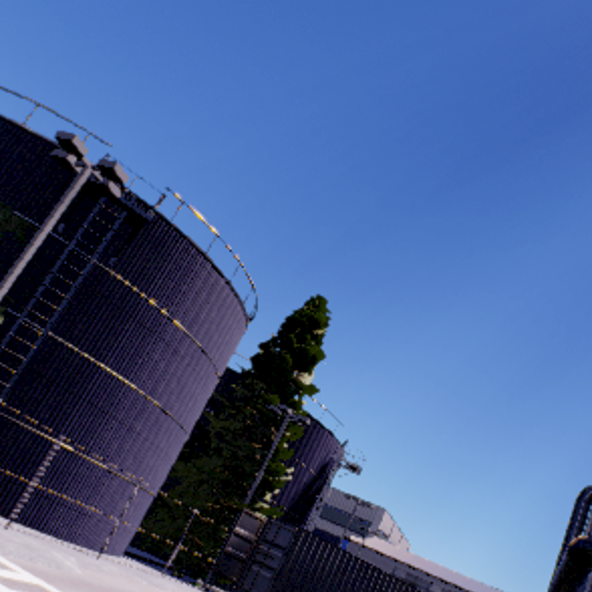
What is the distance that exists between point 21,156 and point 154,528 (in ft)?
65.2

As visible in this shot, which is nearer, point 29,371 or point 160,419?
point 29,371

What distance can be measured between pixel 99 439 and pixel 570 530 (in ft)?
103

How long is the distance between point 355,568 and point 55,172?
17391mm

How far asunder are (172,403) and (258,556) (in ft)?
33.2

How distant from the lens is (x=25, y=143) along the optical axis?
24556mm

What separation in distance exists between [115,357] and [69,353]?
68.6 inches

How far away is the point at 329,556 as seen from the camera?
18.8 metres

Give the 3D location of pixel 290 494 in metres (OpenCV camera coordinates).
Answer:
(-0.27, 13.32, 41.94)

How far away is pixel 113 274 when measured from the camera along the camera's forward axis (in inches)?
968

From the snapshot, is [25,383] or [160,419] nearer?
[25,383]

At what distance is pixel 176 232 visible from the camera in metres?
26.3

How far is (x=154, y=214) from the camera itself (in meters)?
23.6

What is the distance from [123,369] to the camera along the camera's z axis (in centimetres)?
2484

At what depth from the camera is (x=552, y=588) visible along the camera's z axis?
25.7 m

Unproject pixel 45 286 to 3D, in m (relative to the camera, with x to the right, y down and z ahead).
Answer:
(-8.63, -0.19, 23.07)

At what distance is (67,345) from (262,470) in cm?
1431

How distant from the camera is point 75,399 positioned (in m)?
23.5

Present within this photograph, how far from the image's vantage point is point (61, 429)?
23166mm

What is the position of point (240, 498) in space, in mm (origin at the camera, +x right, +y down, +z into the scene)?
(-3111, 11701, 36261)
